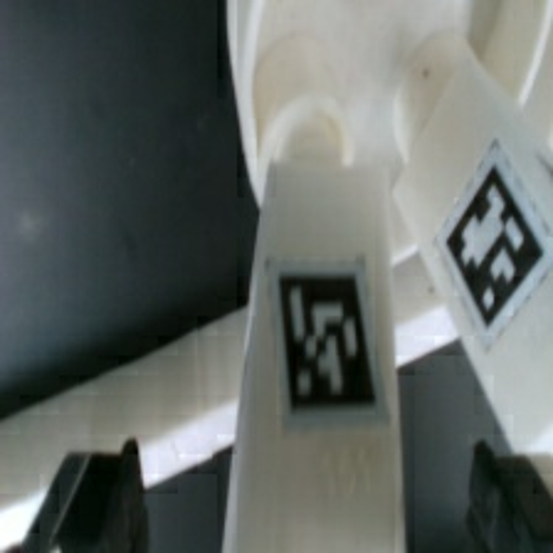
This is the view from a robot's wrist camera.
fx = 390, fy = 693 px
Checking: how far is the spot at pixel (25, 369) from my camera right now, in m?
0.189

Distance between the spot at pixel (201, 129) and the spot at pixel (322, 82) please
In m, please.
0.052

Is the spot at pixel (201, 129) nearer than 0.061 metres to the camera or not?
No.

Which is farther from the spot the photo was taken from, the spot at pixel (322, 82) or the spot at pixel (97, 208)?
spot at pixel (97, 208)

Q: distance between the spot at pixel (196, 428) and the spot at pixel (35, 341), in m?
0.078

